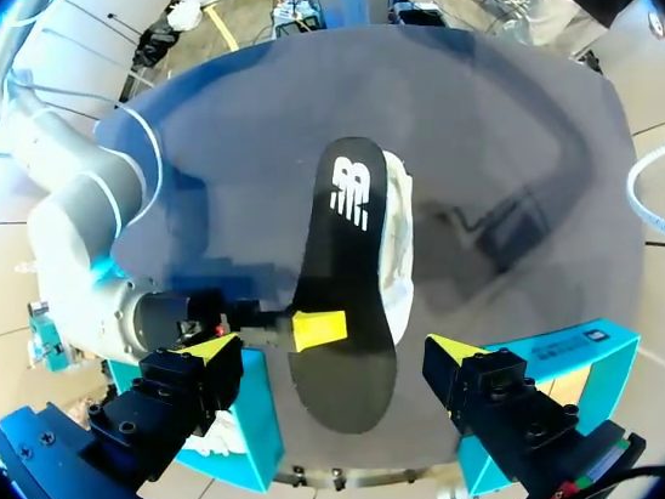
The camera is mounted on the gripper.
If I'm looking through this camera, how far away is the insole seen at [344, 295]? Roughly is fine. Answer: About 7 inches.
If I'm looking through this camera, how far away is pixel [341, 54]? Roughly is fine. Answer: About 15 inches.
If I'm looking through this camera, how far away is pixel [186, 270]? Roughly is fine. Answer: About 18 inches.
